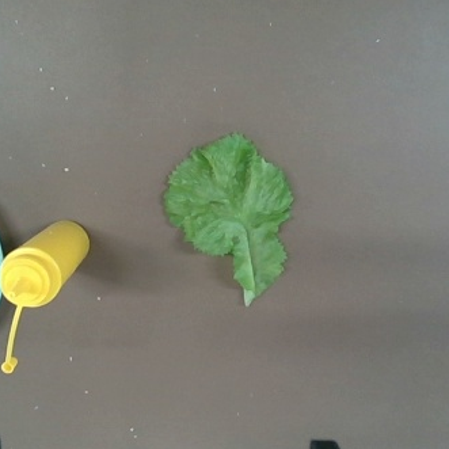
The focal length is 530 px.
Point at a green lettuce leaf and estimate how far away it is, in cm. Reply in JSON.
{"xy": [228, 198], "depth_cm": 51.9}
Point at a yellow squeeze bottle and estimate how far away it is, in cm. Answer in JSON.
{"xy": [33, 273], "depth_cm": 38.6}
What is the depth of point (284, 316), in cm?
56.0
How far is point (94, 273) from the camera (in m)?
0.545
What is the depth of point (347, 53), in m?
0.495
